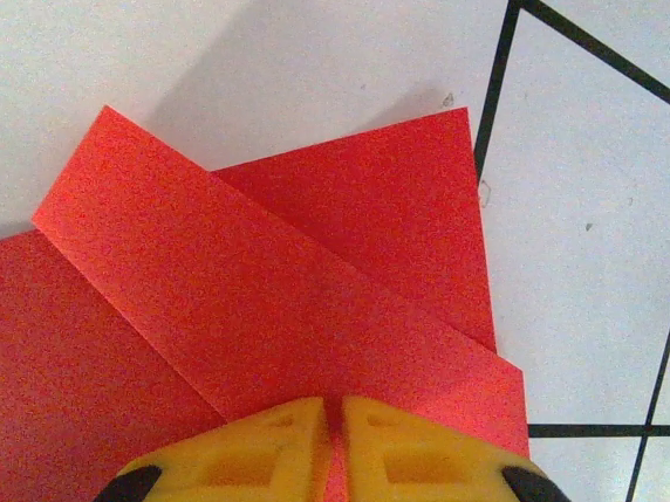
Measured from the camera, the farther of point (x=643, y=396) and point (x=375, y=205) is point (x=643, y=396).
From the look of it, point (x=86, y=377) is seven centimetres from the camera.
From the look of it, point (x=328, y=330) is nine centimetres from the camera.
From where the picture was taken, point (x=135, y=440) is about seven centimetres away.
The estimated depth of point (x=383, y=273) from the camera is nine centimetres.
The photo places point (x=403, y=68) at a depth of nine centimetres.
